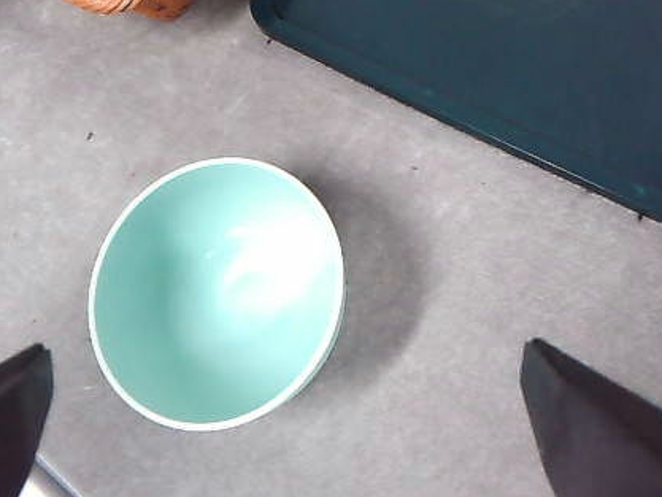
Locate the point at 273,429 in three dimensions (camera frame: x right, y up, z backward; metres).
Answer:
(-0.027, -0.085, -0.343)

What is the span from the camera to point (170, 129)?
1.330 feet

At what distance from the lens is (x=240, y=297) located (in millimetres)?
365

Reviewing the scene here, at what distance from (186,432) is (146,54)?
8.81 inches

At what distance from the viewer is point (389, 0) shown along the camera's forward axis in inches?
15.23

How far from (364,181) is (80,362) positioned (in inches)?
7.01

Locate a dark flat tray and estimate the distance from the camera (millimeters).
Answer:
[529, 5], 364 millimeters

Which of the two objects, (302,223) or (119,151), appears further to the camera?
(119,151)

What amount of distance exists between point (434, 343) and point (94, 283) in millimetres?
161

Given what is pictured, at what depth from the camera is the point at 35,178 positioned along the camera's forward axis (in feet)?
1.38

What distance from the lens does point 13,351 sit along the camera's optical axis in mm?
391

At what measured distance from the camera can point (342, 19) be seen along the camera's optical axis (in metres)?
0.39

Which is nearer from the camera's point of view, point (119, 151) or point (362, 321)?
point (362, 321)

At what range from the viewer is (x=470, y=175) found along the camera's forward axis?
0.35 metres

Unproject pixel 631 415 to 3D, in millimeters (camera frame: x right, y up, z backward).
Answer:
(39, -21, -98)

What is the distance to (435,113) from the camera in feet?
1.18

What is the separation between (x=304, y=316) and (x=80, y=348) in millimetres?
126

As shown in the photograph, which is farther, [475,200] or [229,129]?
[229,129]
